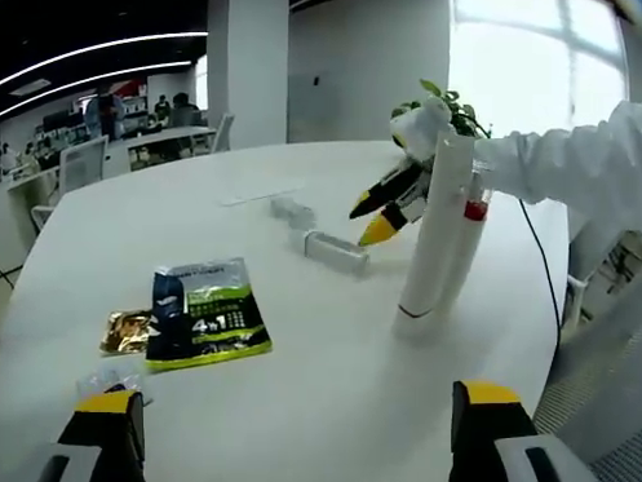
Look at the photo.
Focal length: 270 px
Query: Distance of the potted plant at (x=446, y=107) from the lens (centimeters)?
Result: 26.7 cm
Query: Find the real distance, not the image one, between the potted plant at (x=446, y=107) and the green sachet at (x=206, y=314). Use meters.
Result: 0.348 m
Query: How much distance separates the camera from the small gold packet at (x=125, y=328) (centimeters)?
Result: 22.1 cm
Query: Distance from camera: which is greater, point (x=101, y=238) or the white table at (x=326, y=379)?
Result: Point (x=101, y=238)
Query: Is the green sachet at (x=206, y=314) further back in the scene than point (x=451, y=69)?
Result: No
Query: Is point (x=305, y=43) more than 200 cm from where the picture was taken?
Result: Yes
